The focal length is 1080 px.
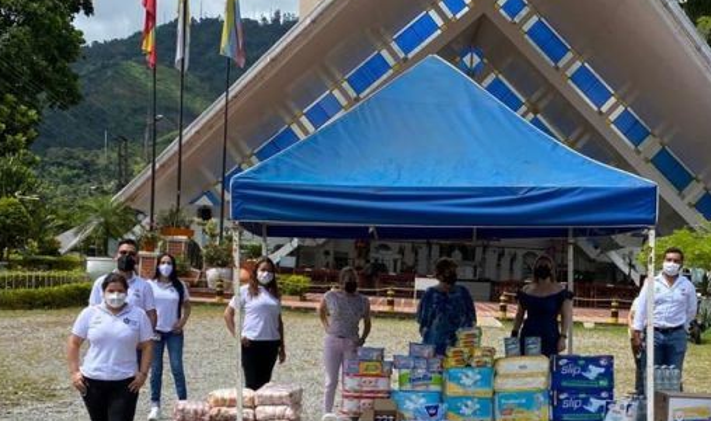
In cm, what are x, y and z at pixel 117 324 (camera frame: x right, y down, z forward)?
(-146, 71, 684)

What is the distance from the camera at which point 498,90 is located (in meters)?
38.6

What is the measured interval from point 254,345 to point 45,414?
2.90 metres

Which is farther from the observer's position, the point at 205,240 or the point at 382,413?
the point at 205,240

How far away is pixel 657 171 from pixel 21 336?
76.3 ft

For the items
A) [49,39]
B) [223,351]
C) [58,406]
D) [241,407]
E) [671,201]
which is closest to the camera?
[241,407]

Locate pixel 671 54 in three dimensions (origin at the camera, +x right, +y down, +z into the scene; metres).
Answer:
(9.12, -4.54, 30.55)

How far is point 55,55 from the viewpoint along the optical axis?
152 feet

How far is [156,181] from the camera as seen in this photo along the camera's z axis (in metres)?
35.5

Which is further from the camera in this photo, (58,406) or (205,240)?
(205,240)

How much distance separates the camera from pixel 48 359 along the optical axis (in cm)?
1512

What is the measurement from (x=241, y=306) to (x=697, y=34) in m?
24.0

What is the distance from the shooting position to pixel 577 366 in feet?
24.8

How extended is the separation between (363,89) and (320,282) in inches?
290

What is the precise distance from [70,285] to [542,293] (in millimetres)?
18848

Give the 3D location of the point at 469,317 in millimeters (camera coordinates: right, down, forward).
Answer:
(904, 853, 8499)

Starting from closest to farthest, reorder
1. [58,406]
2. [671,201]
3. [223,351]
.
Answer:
[58,406] < [223,351] < [671,201]

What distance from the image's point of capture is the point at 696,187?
3506 centimetres

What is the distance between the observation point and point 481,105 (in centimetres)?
851

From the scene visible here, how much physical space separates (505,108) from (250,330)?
273cm

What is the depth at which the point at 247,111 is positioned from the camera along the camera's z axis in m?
34.2

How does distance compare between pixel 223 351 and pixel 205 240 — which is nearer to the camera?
pixel 223 351

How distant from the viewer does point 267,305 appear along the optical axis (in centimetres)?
875
